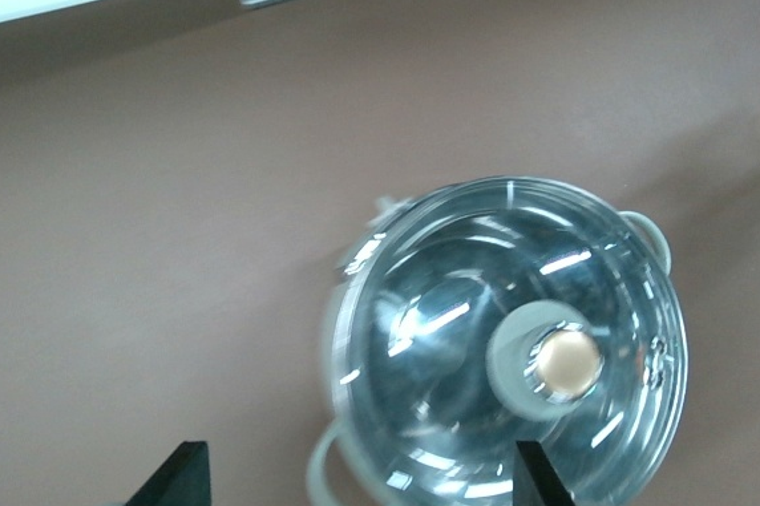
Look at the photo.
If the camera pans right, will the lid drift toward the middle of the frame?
yes
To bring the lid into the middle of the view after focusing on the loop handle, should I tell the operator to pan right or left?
right
